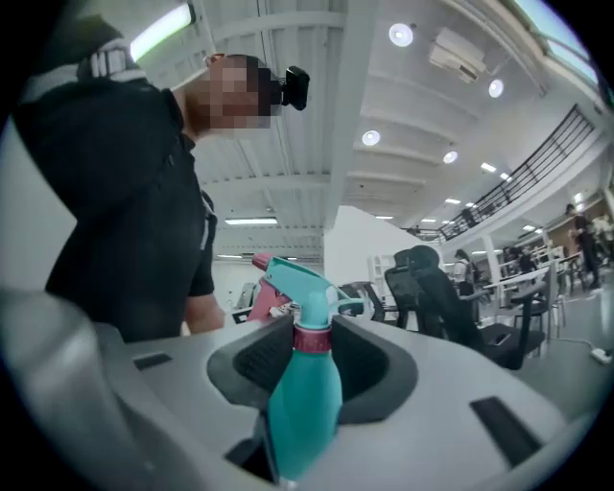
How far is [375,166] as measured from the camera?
5196 millimetres

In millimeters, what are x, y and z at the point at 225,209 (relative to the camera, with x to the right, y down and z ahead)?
(-2038, -823, 3053)

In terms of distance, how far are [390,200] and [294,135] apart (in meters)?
7.165

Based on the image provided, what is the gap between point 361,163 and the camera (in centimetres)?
512.5

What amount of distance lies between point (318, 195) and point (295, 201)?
1.691ft

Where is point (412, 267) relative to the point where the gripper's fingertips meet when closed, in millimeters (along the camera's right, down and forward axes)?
(608, 84, 671)

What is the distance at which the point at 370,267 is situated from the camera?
375.6cm

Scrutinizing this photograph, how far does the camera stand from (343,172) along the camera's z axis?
1780 millimetres

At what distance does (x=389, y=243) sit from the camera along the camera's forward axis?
13.498ft

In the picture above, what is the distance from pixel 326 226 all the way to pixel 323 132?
2.085 meters

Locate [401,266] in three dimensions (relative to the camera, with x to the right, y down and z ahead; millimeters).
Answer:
(724, 176, 1075)

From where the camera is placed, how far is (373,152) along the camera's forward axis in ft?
15.217

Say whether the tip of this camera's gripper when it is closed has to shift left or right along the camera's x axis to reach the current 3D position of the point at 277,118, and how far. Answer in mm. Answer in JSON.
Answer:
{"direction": "left", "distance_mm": 380}

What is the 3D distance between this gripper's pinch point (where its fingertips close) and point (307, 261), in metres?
5.976

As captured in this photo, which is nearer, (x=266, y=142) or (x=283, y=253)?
(x=266, y=142)

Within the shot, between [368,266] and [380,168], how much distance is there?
420.6 centimetres

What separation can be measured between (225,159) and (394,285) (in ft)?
8.843

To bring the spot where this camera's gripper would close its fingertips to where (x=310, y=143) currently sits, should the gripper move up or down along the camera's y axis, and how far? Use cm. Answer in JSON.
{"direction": "up", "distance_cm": 133.1}

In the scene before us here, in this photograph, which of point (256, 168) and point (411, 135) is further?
point (411, 135)

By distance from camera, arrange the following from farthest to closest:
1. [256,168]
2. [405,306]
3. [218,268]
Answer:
[218,268] > [256,168] > [405,306]

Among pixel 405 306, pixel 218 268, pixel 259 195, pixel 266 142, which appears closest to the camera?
pixel 405 306

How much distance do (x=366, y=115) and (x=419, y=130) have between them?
78.06 inches

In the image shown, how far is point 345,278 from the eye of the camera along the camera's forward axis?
135.32 inches

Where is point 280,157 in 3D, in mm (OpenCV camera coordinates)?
(-452, -1214, 1824)

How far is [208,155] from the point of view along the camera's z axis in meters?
1.694

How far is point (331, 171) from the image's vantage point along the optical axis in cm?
183.6
